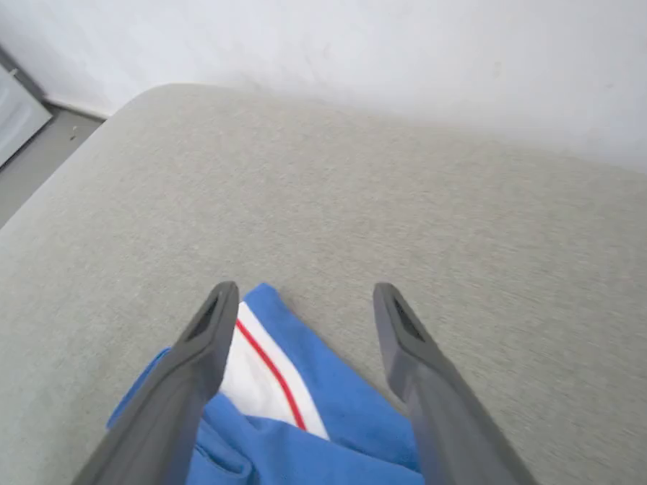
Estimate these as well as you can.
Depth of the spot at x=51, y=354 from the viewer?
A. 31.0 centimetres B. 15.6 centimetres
A
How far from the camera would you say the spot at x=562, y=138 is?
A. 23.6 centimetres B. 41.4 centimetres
B
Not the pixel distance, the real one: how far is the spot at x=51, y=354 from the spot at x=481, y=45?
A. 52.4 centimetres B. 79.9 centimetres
A
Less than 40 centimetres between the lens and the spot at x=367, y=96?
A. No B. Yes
A
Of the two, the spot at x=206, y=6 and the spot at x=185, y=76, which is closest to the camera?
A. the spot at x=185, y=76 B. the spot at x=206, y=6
B
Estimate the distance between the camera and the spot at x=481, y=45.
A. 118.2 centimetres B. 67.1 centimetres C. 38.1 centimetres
C
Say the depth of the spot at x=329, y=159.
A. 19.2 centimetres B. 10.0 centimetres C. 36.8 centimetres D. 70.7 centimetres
C
